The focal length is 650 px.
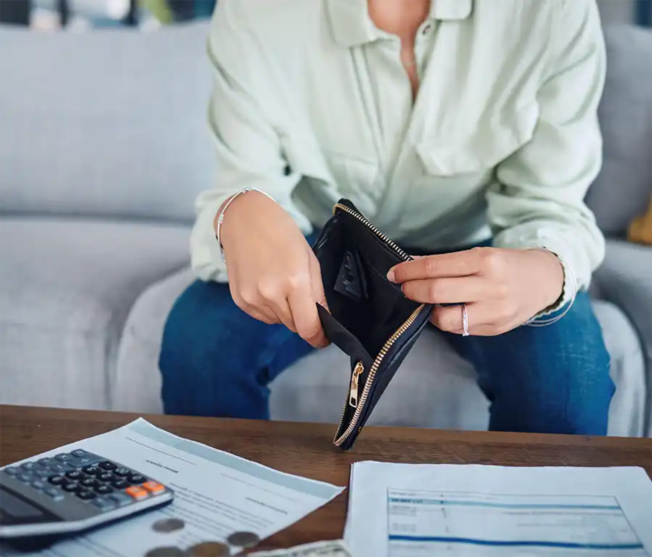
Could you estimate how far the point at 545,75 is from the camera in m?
0.78

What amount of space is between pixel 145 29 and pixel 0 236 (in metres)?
0.64

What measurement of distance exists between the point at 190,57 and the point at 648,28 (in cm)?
120

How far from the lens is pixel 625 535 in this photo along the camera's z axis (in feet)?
1.37

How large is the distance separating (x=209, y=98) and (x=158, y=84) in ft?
0.66

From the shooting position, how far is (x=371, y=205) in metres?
0.88

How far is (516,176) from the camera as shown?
32.1 inches

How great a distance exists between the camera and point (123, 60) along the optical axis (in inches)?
55.4

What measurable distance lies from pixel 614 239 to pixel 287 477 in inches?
40.9

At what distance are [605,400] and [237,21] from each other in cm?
63

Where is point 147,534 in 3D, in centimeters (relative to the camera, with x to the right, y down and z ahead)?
(-11, 16, 41)

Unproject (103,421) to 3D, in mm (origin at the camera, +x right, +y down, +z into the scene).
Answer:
(-199, 127, 581)

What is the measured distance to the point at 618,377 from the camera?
2.67 feet

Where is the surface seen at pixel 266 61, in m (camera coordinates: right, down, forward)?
(-0.08, -0.28, 0.82)

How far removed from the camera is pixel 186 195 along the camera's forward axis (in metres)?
1.39

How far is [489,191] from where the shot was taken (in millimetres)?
851

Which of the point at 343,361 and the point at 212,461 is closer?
the point at 212,461

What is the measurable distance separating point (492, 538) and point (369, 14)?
0.65 metres

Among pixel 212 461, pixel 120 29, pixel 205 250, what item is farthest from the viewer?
pixel 120 29

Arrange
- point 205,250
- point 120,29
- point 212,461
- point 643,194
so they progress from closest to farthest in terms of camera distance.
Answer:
point 212,461, point 205,250, point 643,194, point 120,29

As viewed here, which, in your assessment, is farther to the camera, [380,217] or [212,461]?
[380,217]

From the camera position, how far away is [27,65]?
4.58 feet

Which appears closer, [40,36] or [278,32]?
[278,32]
